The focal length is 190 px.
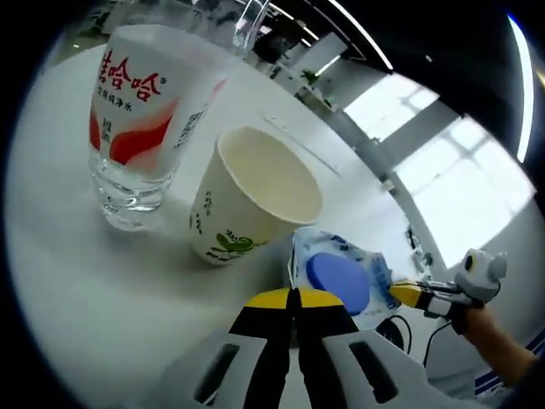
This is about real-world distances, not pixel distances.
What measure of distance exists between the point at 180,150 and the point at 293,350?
6.40 inches

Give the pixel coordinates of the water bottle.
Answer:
(143, 116)

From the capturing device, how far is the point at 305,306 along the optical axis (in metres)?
0.079

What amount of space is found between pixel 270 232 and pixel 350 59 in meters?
6.615

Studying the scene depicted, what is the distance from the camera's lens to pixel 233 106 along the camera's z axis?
0.310 metres

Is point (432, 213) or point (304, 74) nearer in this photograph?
point (432, 213)

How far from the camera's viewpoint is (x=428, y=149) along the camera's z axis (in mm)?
1933

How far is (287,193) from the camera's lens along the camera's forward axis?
5.01 inches

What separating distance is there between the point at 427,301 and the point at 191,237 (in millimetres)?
289

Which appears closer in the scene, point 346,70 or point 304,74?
point 304,74

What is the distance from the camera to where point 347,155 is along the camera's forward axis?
0.821m

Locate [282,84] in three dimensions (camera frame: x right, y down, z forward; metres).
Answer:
(0.121, -1.922, 2.523)

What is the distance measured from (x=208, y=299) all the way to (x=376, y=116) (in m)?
3.953

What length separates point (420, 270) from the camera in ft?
2.245

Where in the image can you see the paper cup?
[252,195]

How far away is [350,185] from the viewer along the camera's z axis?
20.32 inches

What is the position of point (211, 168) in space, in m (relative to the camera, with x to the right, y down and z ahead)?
(-0.028, -0.016, 0.081)

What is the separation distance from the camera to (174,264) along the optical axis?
0.360ft

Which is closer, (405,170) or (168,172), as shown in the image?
(168,172)
